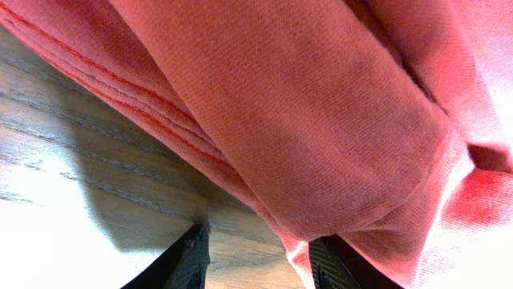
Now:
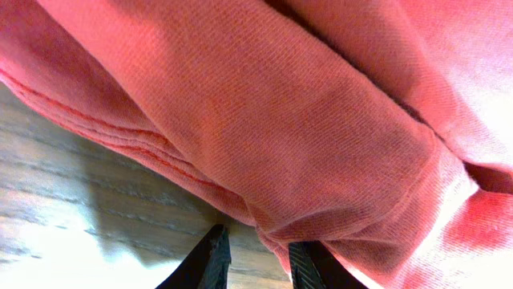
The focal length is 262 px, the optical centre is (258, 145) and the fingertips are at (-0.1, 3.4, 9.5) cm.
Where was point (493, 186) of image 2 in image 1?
[487, 165]
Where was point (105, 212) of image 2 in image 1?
[86, 155]
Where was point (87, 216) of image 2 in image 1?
[65, 158]
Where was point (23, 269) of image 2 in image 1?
out of view
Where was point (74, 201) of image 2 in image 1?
[50, 139]
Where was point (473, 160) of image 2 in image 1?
[473, 139]
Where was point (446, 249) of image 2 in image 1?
[443, 226]
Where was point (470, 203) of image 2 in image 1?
[466, 181]
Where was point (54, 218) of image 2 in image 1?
[23, 156]
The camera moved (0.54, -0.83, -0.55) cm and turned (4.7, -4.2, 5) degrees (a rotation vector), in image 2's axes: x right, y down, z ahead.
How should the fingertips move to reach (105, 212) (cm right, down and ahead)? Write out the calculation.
Same point in image 1: (86, 155)
Lens distortion: small
Corrected for the turn = (86, 155) rotated by (-4.7, 4.2, -5) degrees = (113, 189)
Shift in y = 189 − 212 = -23 px
Pixels from centre = 189 − 145 = 44 px
Depth = (focal length × move down − pixels from centre × move ahead) / shift = (262 × (-0.83) − 44 × (-0.55)) / (-23) = (-217.46 − (-24.2)) / (-23) = -193.26 / (-23) = 8.4 cm
Right of the camera = (x − centre x) × depth / focal length = (105 − 258) × 8.4 / 262 = -4.9 cm
Down from the camera = (y − centre y) × depth / focal length = (212 − 145) × 8.4 / 262 = 2.1 cm
From the fingertips = (right, down, depth) − fingertips = (-4.9, 2.1, 8.4) − (-0.1, 3.4, 9.5) = (-4.8, -1.3, -1.1) cm
Between the fingers? maybe
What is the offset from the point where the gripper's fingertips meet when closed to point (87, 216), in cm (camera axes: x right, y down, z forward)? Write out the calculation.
Same point in image 1: (65, 158)
Lens distortion: small
Corrected for the turn = (65, 158) rotated by (-4.7, 4.2, -5) degrees = (94, 194)
Shift in y = 194 − 216 = -22 px
Pixels from centre = 194 − 145 = 49 px
Depth = (focal length × move down − pixels from centre × move ahead) / shift = (262 × (-0.83) − 49 × (-0.55)) / (-22) = (-217.46 − (-26.95)) / (-22) = -190.51 / (-22) = 8.7 cm
Right of the camera = (x − centre x) × depth / focal length = (87 − 258) × 8.7 / 262 = -5.7 cm
Down from the camera = (y − centre y) × depth / focal length = (216 − 145) × 8.7 / 262 = 2.4 cm
From the fingertips = (right, down, depth) − fingertips = (-5.7, 2.4, 8.7) − (-0.1, 3.4, 9.5) = (-5.6, -1.0, -0.8) cm
Between the fingers? no
